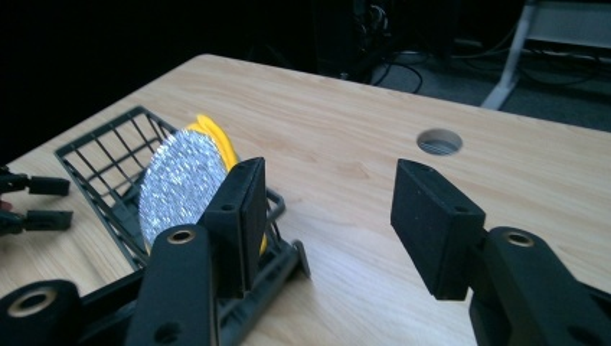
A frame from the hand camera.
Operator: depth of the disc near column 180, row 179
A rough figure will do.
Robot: 22 cm.
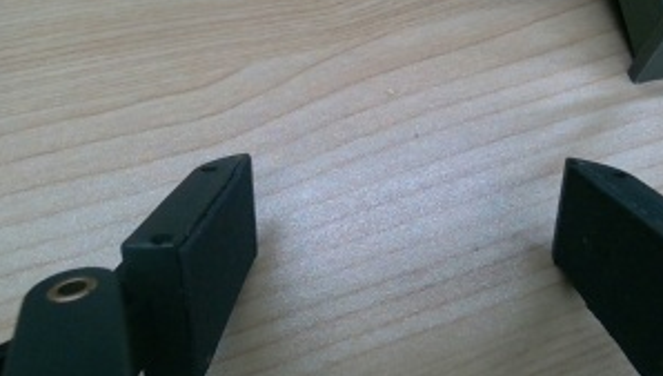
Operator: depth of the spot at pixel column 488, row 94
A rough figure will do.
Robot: 13 cm.
